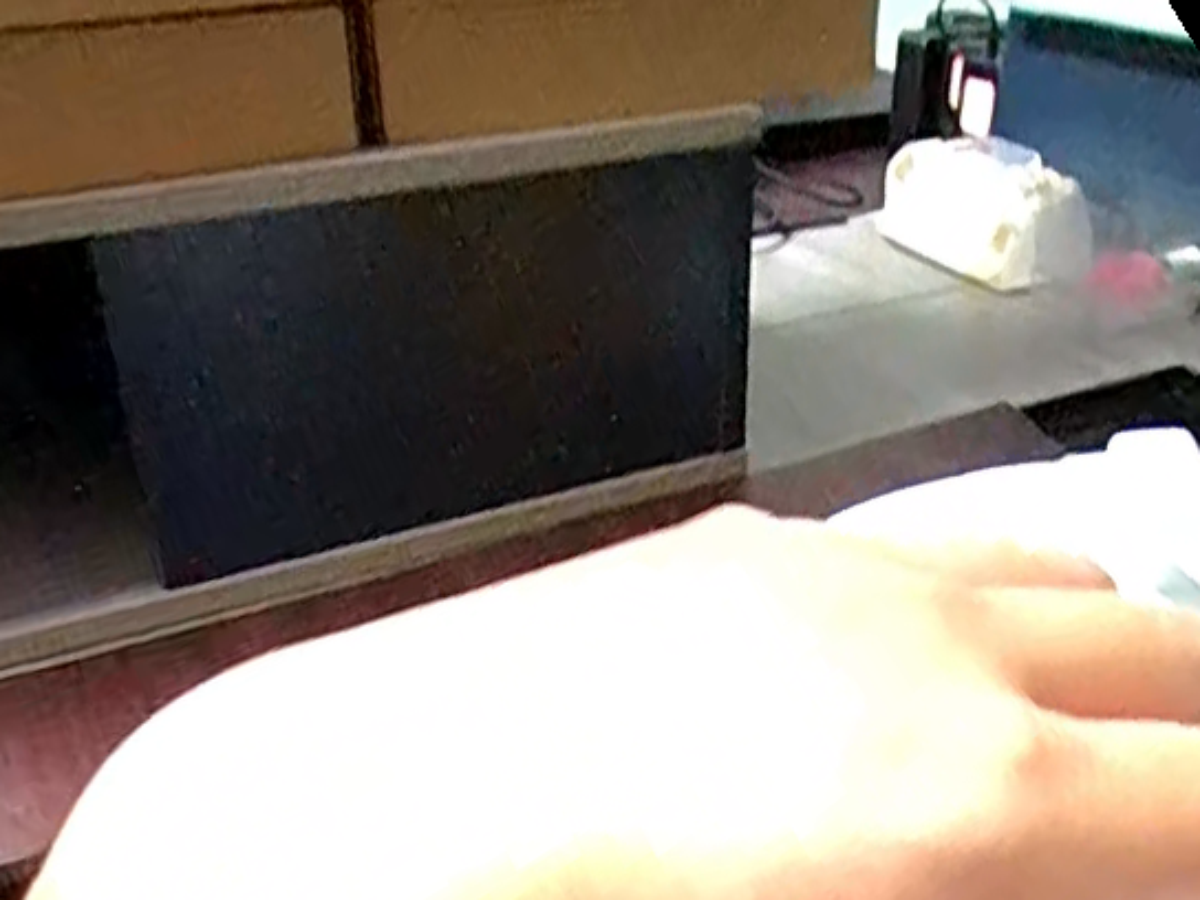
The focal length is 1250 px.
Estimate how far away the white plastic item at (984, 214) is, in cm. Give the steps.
Endpoints: (885, 168), (1093, 253)
Real size ≈ 17.2 cm
Size in pixels = √((1093 − 885)² + (253 − 168)²) = 225 px
Depth = focal length × real size ÷ size in pixels = 1250 × 17.2 ÷ 225 = 95.6 cm
